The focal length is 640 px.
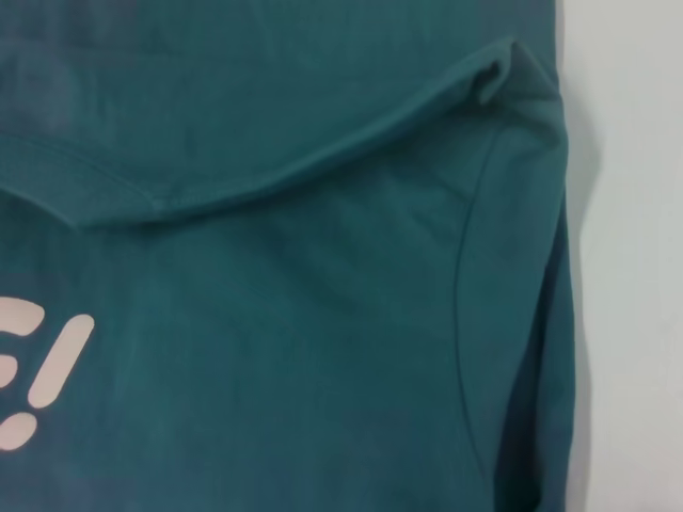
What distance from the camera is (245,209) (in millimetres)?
253

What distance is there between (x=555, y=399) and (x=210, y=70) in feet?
0.639

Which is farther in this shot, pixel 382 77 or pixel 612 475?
pixel 382 77

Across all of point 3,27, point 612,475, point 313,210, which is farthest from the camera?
point 3,27

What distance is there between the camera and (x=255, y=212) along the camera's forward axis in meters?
0.253

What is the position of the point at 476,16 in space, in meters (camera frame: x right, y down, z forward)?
(0.056, -0.106, 0.285)

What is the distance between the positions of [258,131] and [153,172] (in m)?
0.046

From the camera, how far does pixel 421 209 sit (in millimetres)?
246

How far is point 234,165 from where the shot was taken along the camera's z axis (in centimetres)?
26.1

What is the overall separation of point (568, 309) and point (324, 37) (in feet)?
0.512

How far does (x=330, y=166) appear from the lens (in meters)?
0.257

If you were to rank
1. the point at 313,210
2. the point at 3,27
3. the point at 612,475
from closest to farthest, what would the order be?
1. the point at 612,475
2. the point at 313,210
3. the point at 3,27

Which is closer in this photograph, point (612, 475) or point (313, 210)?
point (612, 475)

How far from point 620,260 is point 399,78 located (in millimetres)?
116

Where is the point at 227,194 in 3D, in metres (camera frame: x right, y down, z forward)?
(-0.047, -0.025, 0.254)

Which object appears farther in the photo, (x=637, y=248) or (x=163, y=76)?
(x=163, y=76)

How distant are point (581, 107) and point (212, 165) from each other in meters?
0.151

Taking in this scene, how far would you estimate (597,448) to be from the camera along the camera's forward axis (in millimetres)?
211

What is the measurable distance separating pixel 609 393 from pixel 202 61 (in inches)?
8.37

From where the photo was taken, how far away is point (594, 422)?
214 mm

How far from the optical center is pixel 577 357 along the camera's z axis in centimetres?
22.4

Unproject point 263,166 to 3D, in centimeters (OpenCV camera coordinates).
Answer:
(-3.4, -3.6, 25.9)

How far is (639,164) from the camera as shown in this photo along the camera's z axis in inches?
9.92
